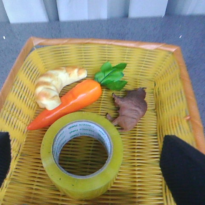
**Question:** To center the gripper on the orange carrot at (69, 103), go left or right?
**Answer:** left

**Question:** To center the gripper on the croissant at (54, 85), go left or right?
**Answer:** left

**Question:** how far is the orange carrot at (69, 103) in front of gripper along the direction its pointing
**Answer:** 22.6 centimetres

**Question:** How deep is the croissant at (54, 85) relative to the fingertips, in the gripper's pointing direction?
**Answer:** 23.8 centimetres

